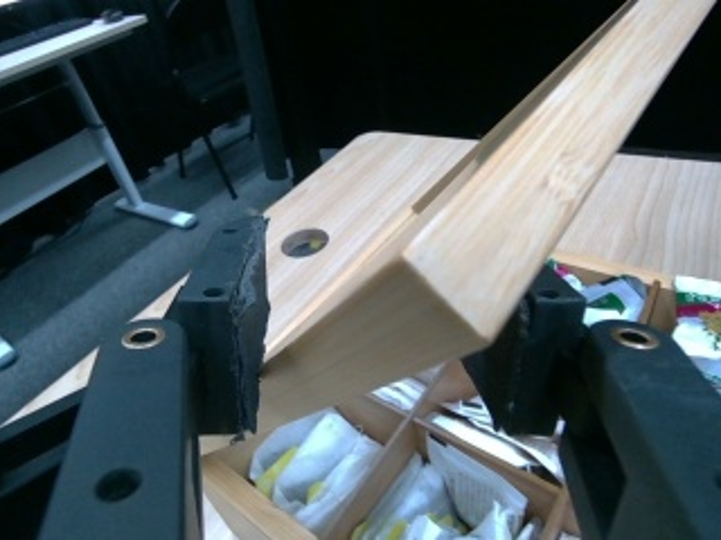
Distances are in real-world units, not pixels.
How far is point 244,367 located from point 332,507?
0.511ft

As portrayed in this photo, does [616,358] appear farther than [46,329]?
No

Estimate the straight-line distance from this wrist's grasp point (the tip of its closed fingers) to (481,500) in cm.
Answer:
15.4

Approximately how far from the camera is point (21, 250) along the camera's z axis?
1.872 metres

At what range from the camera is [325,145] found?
153.7 centimetres

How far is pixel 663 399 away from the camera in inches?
2.52

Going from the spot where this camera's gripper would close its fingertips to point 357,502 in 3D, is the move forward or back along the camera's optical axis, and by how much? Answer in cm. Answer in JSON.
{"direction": "forward", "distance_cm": 10.1}

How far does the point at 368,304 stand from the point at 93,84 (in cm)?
229.7

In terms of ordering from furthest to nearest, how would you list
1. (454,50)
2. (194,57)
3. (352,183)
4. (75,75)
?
(194,57)
(75,75)
(454,50)
(352,183)

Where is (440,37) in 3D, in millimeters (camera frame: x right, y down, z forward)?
(171, -505, 1071)

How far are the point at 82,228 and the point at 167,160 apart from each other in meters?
0.556

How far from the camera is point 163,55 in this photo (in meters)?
1.813

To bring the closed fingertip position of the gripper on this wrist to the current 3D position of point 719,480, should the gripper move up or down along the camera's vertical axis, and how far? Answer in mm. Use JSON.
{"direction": "down", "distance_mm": 20}

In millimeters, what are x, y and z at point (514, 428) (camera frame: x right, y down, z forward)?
(27, 29, 90)

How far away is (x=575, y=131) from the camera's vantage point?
0.272ft

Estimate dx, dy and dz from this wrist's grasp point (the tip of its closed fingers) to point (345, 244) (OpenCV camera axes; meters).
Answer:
(-0.017, -0.027, 0.370)

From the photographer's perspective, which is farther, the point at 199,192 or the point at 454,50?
the point at 199,192

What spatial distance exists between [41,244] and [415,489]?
218.8 cm

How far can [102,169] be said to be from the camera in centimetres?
209.9

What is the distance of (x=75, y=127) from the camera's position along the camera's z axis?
1852 millimetres

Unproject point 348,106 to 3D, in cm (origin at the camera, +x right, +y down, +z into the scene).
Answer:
(-3.7, -45.8, 137.4)

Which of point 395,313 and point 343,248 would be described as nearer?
point 395,313

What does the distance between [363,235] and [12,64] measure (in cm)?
130.7

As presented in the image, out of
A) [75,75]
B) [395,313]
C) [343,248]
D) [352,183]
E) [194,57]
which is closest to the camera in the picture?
[395,313]

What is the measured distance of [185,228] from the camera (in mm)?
1849

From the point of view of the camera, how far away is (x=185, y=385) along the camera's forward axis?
64 millimetres

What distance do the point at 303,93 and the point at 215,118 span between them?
3.017 ft
